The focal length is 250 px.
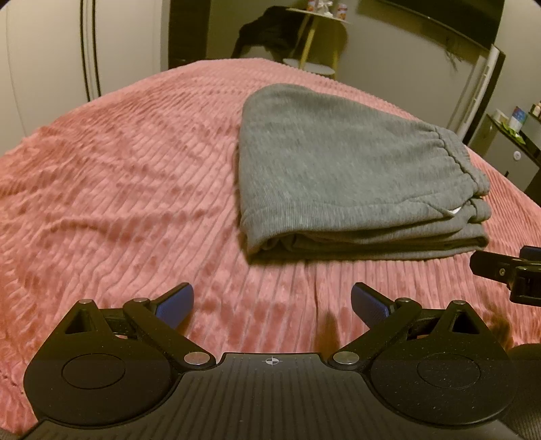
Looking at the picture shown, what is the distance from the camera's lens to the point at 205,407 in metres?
0.043

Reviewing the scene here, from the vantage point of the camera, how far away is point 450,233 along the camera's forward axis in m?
0.219

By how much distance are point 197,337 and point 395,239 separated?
0.580 ft

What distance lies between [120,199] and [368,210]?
0.232 meters

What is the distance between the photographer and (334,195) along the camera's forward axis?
0.205 meters

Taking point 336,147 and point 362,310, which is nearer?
point 362,310

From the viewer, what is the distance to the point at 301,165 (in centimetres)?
22.4

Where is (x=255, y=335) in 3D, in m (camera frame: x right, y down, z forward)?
(-0.012, 0.076, 0.161)

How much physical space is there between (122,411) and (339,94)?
599mm

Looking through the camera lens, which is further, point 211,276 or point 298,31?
point 298,31

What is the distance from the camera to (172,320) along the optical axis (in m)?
0.109

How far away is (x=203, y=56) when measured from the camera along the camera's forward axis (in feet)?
6.839

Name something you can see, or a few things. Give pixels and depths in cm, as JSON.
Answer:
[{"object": "pink ribbed bedspread", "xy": [118, 190], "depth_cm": 22.8}]

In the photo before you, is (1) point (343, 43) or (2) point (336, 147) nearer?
(2) point (336, 147)

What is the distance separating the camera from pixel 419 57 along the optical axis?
4.111 ft

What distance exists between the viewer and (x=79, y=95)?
31.36 inches

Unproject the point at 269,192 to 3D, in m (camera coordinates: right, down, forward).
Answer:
(-0.003, -0.025, 0.195)

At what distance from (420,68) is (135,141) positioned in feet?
6.114
